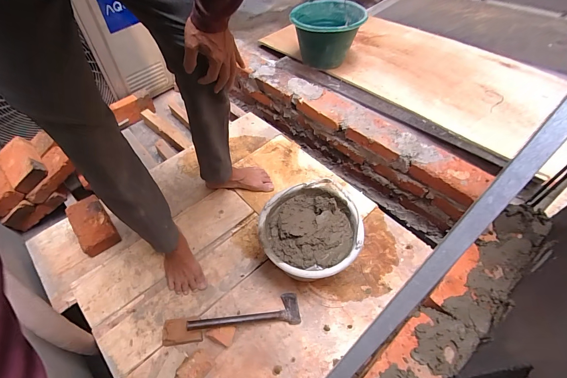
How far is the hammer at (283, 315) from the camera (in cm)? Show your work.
Edge pixels: (186, 321), (300, 314)
Physical size parallel to the image plane ≈ 28.0 cm
Size in pixels = √((300 − 186)² + (321 − 314)²) = 114 px
Focal length ≈ 290 px
Distance from the camera = focal length × physical size / size in pixels = 290 × 28.0 / 114 = 71.2 cm
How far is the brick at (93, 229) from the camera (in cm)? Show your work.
Edge pixels: (77, 201), (105, 250)
Physical size parallel to the image plane ≈ 17.9 cm
Size in pixels = √((105 − 77)² + (250 − 201)²) = 56 px
Distance from the camera = focal length × physical size / size in pixels = 290 × 17.9 / 56 = 92.7 cm
